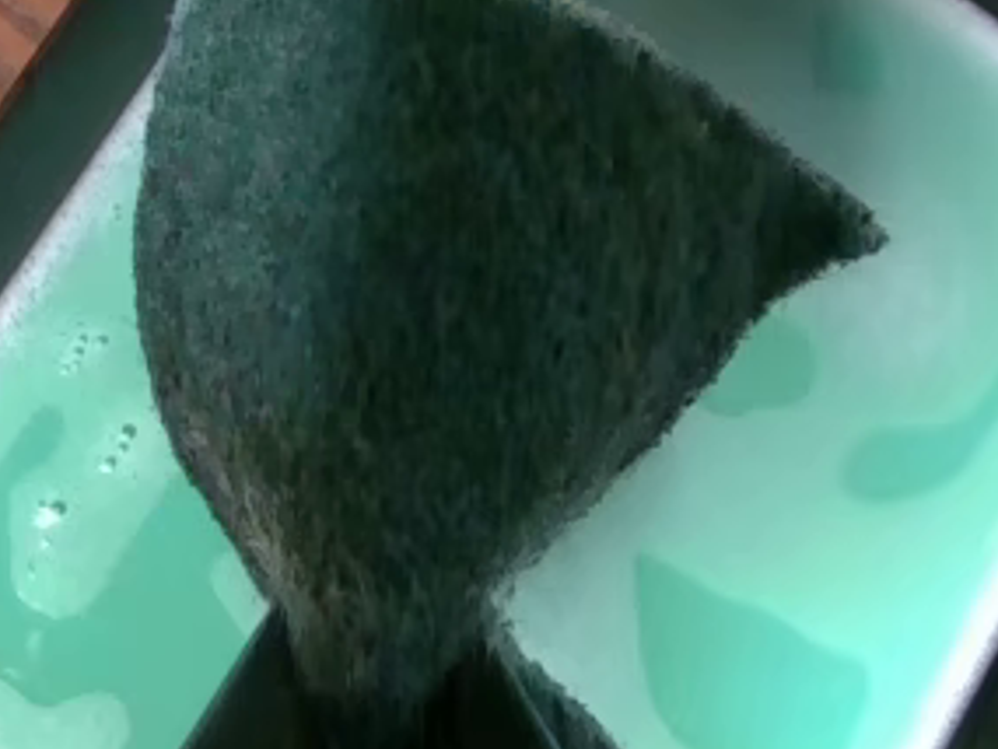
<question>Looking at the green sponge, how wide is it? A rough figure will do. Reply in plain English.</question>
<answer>It measures about 49 mm.</answer>
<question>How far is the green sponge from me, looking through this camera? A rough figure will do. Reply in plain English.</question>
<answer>85 mm from the camera.</answer>
